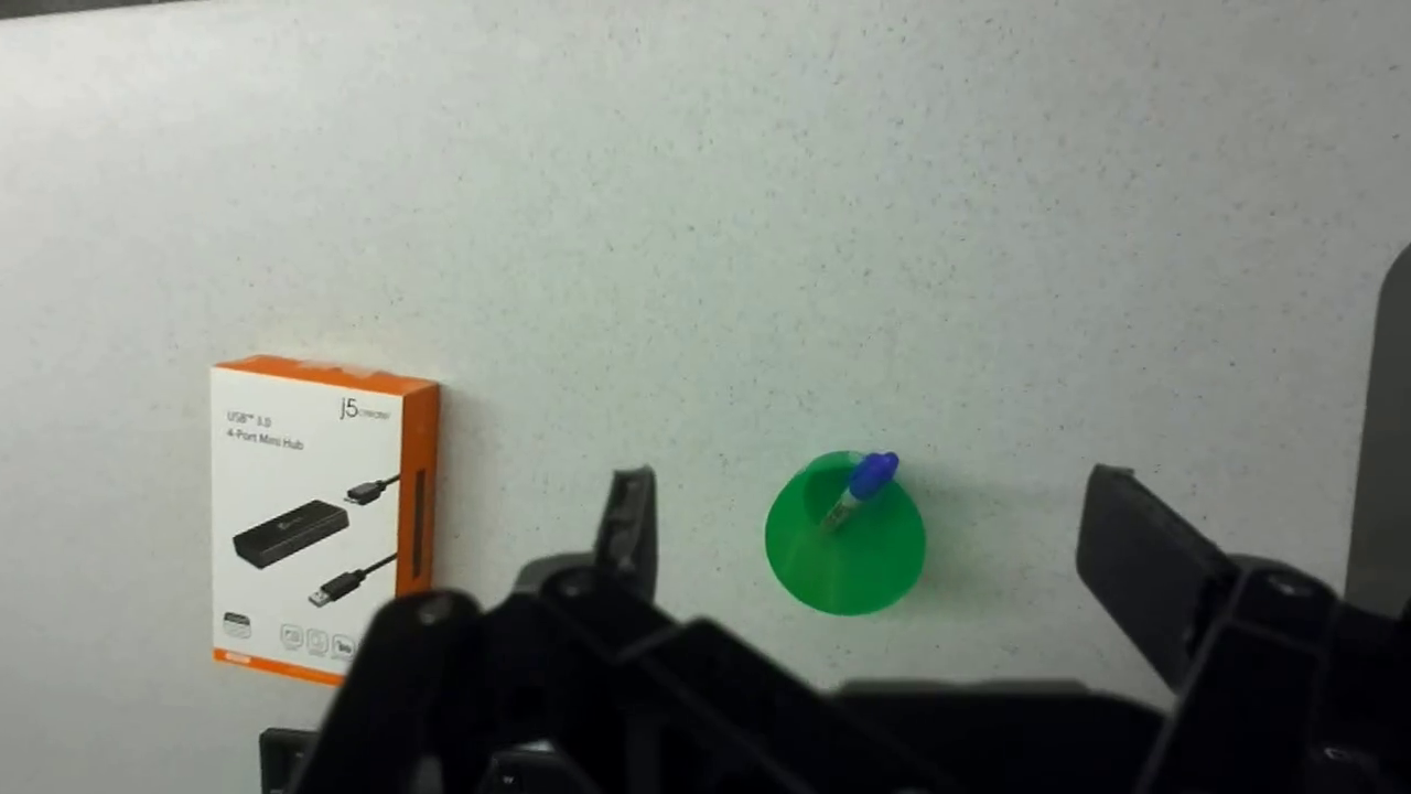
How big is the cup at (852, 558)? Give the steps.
Actual size ≈ 8.2 cm
Edge pixels: (812, 460), (875, 612)
Size in pixels = √((875 − 812)² + (612 − 460)²) = 165 px
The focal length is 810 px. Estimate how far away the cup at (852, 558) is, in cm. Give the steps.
Depth = focal length × actual size ÷ size in pixels = 810 × 8.2 ÷ 165 = 40.3 cm
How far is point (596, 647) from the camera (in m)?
0.102
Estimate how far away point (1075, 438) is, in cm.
44.8
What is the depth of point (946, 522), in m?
0.471
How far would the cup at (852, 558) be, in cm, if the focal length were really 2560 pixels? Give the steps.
Depth = focal length × actual size ÷ size in pixels = 2560 × 8.2 ÷ 165 = 127.2 cm
